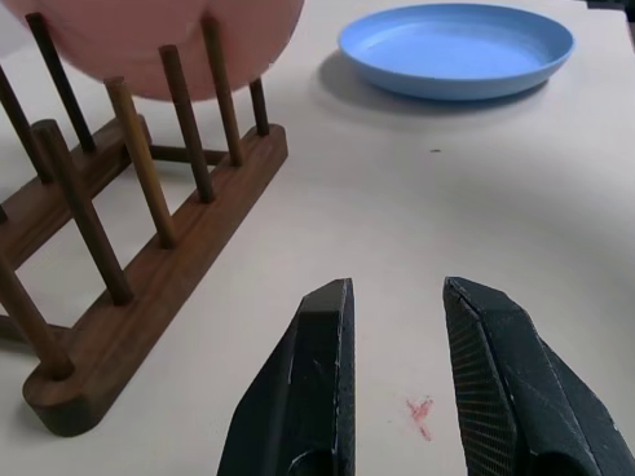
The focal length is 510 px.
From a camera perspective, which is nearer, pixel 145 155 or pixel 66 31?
pixel 145 155

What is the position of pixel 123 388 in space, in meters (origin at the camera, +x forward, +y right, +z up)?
(0.203, -0.075, -0.059)

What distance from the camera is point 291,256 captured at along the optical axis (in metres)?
0.258

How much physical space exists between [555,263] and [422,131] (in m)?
0.148

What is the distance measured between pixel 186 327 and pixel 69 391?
55mm

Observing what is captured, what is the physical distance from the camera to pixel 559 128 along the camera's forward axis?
0.343 m

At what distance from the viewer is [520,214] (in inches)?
10.63

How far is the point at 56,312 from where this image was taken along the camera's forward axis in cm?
23.7

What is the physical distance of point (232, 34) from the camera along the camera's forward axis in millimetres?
254

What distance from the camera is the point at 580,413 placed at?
6.1cm

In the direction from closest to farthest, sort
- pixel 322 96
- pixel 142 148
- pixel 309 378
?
pixel 309 378 < pixel 142 148 < pixel 322 96

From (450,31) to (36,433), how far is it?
1.541ft

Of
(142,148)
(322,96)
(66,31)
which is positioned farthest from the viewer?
(322,96)

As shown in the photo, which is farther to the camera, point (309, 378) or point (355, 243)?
point (355, 243)

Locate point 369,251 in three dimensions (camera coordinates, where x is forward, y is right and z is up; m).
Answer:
(0.256, 0.026, -0.007)

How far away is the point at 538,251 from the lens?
245 millimetres

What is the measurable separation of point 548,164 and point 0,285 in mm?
284

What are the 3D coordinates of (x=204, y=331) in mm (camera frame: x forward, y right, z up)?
(223, -48, -40)

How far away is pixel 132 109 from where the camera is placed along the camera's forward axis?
0.203 metres

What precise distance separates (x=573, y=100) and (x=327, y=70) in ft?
0.663

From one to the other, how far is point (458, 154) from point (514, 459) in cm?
28.4

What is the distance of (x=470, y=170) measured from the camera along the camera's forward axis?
30.8cm

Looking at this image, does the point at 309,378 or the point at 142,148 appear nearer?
the point at 309,378
